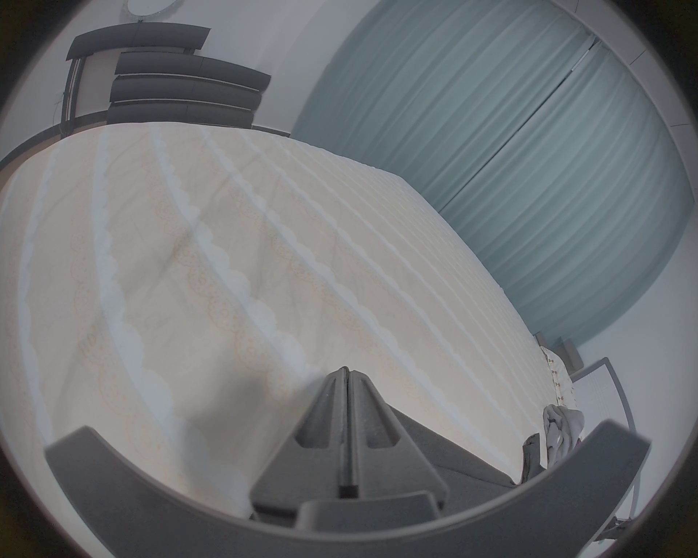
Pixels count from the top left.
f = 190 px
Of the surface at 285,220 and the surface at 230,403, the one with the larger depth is the surface at 285,220.
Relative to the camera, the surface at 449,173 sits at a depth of 43 in.
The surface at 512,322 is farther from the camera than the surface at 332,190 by 12 in.
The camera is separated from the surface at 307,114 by 58 in.
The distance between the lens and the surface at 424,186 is 48 in.
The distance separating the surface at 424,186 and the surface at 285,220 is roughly 53 in.
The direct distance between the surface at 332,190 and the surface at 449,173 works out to 48 in.
